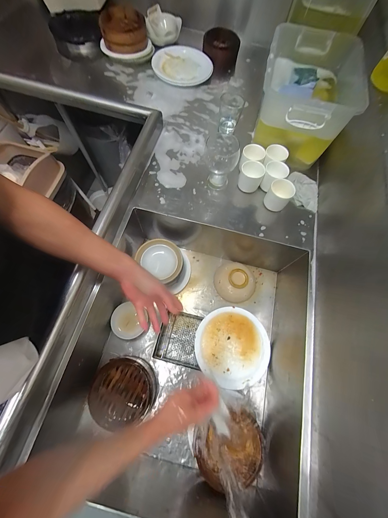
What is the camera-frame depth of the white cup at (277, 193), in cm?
57.4
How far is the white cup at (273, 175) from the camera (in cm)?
59.8
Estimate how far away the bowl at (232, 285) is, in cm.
69.8
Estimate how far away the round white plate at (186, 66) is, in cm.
80.7
